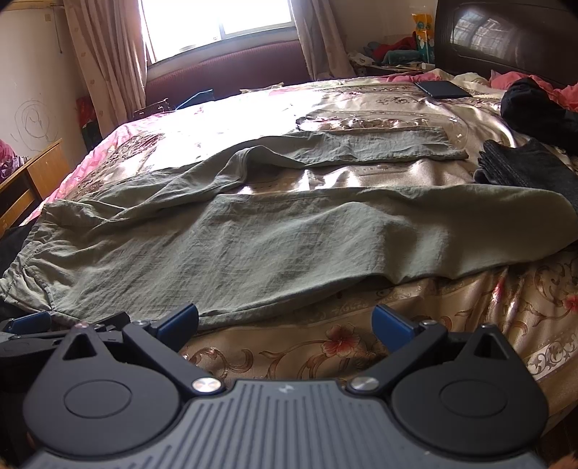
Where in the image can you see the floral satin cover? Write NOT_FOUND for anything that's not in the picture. (x=343, y=344)
